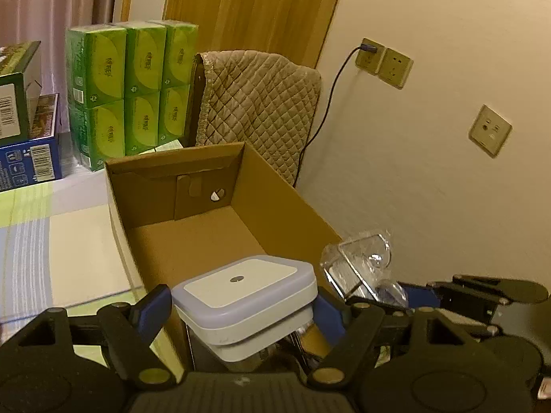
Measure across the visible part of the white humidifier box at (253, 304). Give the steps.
Actual span ≈ 5.8 cm
Opposite edges: (191, 329), (315, 280)
Span in the image = sqrt((315 - 191)^2 + (329 - 280)^2) = 133 px
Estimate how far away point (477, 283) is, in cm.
16.7
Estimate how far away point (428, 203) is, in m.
0.66
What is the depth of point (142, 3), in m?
0.64
